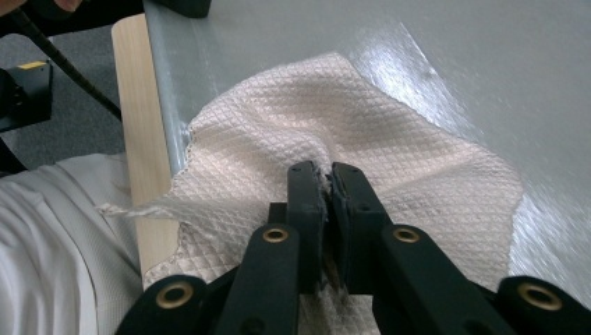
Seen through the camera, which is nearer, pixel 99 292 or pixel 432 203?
pixel 432 203

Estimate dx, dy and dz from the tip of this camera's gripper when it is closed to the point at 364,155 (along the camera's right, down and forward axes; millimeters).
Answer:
(17, -11, 2)

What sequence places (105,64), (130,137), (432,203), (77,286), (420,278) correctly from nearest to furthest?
1. (420,278)
2. (432,203)
3. (77,286)
4. (130,137)
5. (105,64)

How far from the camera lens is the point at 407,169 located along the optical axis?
0.109 metres

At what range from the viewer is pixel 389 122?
107mm

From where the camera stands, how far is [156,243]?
0.967 ft

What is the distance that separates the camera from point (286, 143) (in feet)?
0.321

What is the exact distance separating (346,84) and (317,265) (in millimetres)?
63

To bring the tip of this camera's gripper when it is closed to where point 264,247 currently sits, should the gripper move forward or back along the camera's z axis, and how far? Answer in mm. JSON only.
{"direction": "back", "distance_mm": 47}

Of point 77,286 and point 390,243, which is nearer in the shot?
point 390,243

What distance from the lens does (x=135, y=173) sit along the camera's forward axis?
332mm

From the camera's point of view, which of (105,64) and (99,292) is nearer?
(99,292)

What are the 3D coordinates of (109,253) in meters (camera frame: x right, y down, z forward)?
(-0.209, 0.097, 0.338)

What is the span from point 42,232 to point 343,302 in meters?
0.363

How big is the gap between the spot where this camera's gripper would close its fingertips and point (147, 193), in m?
0.266

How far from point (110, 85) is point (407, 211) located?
1418mm

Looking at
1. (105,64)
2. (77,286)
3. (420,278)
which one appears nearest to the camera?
(420,278)

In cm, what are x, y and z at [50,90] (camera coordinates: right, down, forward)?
(-97.9, -30.9, 120.6)

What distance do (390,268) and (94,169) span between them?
439mm

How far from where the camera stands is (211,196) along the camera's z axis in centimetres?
10.0

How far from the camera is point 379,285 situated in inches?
2.81

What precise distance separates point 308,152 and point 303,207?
2.6cm

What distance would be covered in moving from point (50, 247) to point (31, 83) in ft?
4.200

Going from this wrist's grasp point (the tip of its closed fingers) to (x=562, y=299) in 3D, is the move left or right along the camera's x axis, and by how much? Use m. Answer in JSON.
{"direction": "right", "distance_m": 0.037}

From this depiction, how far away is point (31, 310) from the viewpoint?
266 mm

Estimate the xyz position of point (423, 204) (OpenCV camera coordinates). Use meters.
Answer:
(0.040, 0.012, 0.095)

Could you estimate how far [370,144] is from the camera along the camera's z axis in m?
0.113
